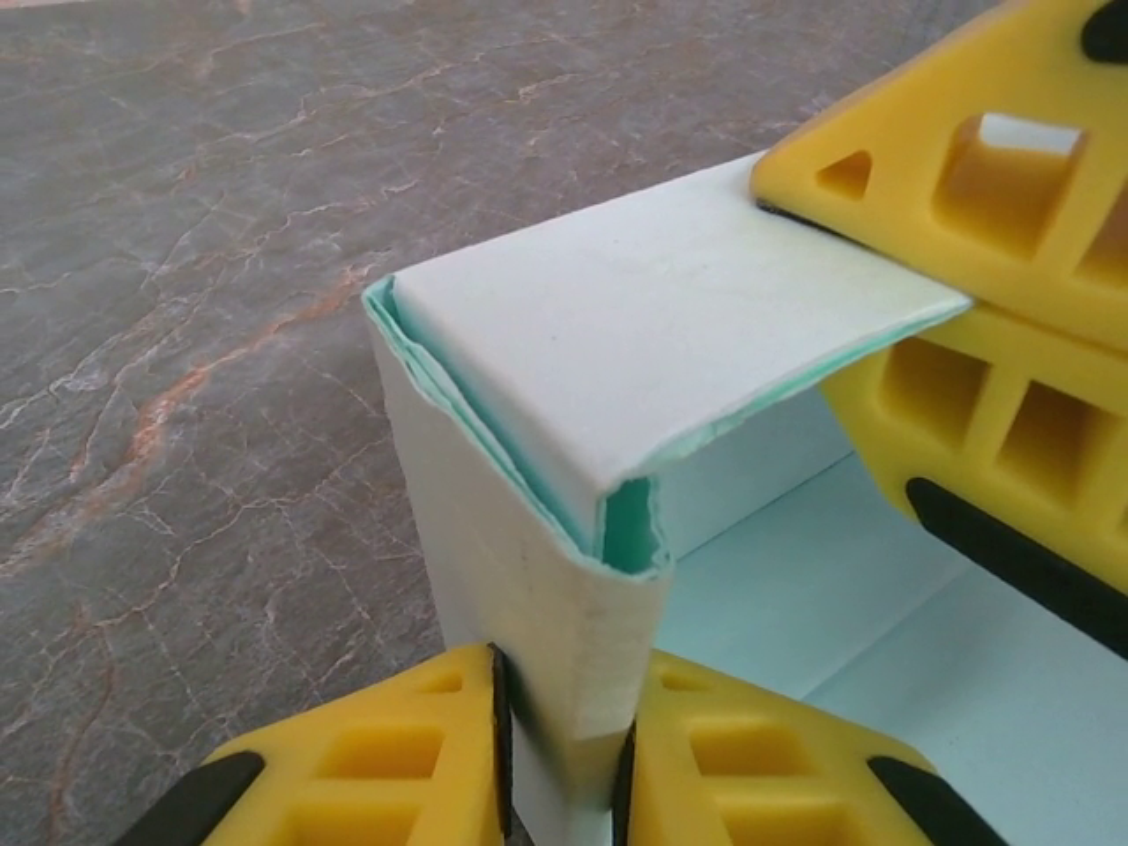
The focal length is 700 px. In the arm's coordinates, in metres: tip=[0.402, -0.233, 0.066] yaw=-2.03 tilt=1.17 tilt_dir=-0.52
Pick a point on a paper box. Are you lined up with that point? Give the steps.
Paper box: at (637, 476)
Going straight down, the gripper lands at: (564, 681)
Error right in the picture ≈ 0.000 m
Error up in the picture ≈ -0.004 m
Picture right, in the arm's axes = (cos(yaw), sin(yaw)) = (cos(-2.03), sin(-2.03)) = (-0.443, -0.896)
Picture up, in the arm's axes = (-sin(yaw), cos(yaw)) = (0.896, -0.443)
Move = error right * picture right + error up * picture up = 0.000 * (-0.443, -0.896) + (-0.004) * (0.896, -0.443) = (-0.004, 0.002) m
Target = tip + move = (0.402, -0.233) + (-0.004, 0.002) = (0.398, -0.231) m
Distance to move = sqrt((-0.004)^2 + 0.002^2) = 0.004 m
Lined up (within 0.02 m)? 0.004 < 0.02, so yes
